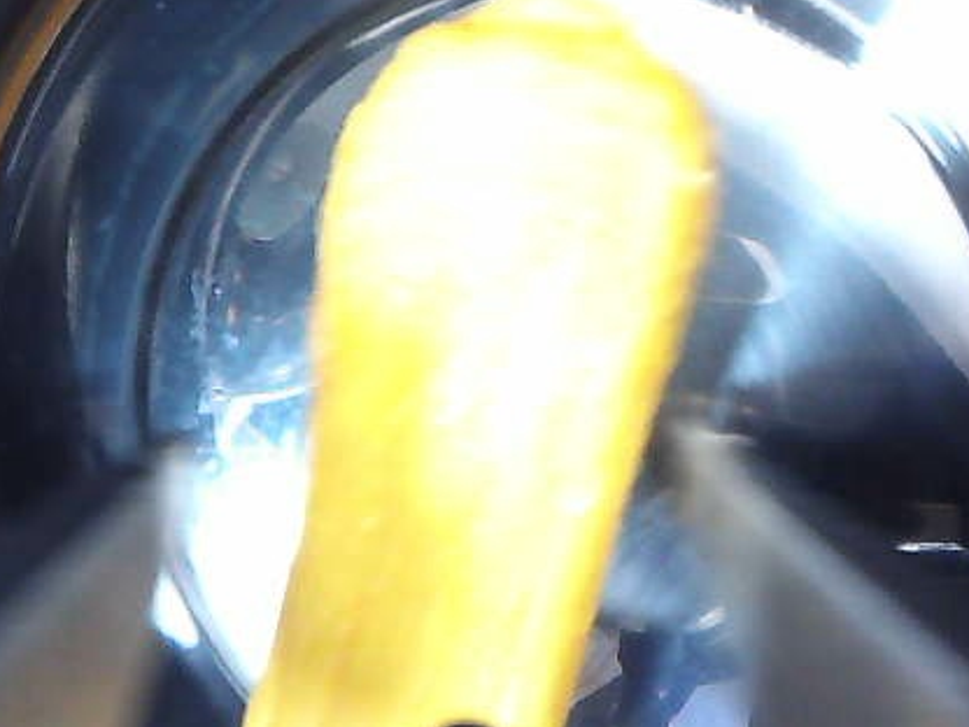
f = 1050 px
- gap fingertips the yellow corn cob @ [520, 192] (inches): 1.8
